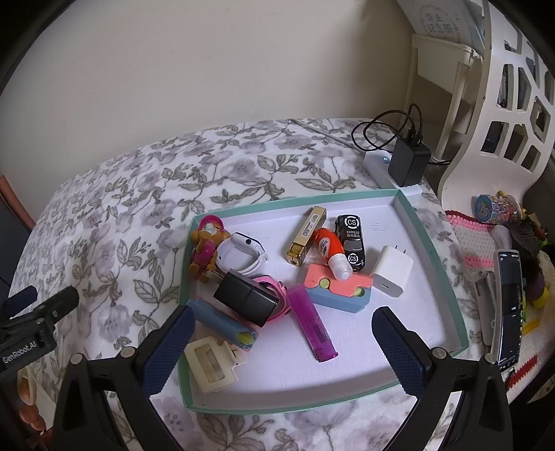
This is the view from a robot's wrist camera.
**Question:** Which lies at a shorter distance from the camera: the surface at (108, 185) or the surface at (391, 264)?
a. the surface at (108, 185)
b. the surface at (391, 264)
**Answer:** b.

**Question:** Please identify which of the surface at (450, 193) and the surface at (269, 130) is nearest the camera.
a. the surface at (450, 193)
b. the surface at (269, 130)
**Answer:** a.

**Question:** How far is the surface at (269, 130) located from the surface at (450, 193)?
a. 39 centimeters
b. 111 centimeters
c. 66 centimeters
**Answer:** a.

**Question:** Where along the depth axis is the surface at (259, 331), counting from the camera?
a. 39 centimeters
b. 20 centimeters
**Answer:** b.

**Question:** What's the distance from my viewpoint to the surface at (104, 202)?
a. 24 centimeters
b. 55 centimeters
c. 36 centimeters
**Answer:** c.

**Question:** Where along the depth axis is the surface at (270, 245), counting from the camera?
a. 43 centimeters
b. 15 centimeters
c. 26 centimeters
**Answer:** c.

